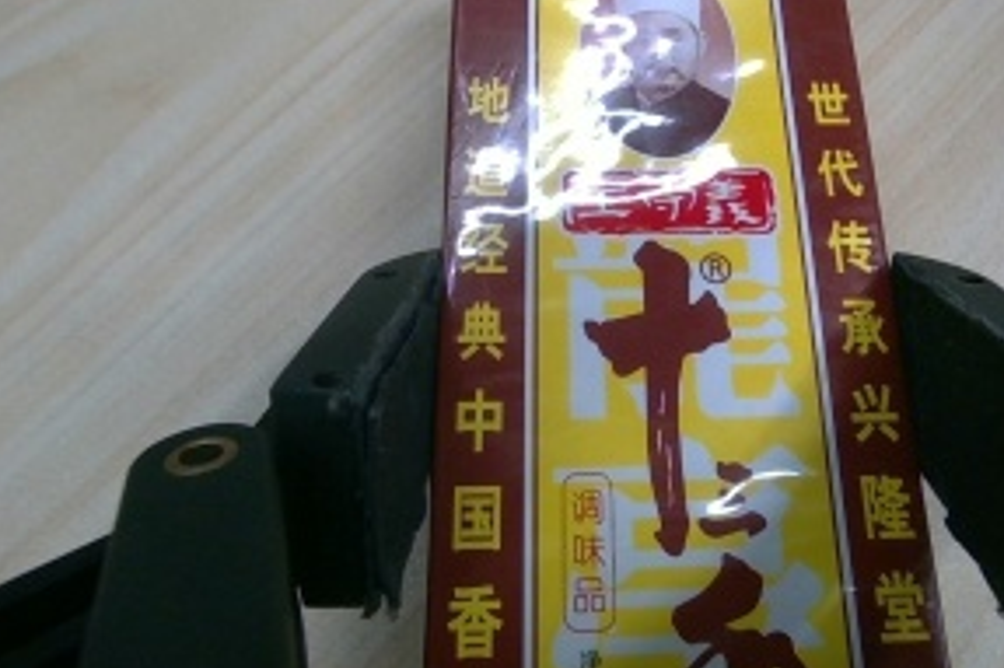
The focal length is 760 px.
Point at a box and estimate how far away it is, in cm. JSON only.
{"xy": [680, 519], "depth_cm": 7.6}
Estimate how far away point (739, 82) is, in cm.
9.4
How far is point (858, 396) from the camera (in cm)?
8.2
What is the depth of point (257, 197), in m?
0.127
